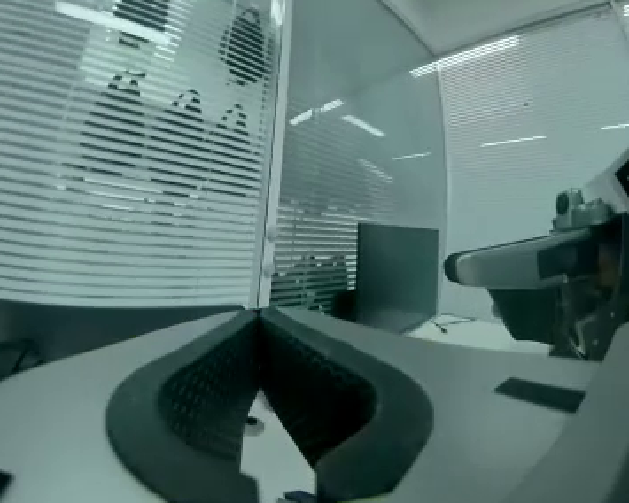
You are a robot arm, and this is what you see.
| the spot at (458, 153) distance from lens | 142.4 cm |
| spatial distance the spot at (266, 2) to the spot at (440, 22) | 139.8 cm |
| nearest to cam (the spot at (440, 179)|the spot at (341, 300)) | The spot at (341, 300) |
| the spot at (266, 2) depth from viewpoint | 57.1 cm |
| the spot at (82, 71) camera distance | 31.5 cm |
